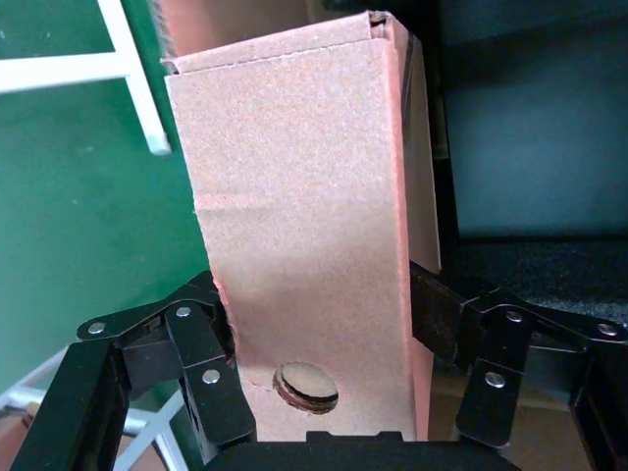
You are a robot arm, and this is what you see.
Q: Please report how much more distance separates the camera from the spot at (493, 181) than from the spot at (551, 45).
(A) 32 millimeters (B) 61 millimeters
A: B
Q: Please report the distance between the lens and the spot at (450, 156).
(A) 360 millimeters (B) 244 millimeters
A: A
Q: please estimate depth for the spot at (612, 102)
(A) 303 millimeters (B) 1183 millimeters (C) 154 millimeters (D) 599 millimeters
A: A
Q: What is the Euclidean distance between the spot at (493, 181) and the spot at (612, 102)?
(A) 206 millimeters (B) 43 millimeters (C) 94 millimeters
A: C
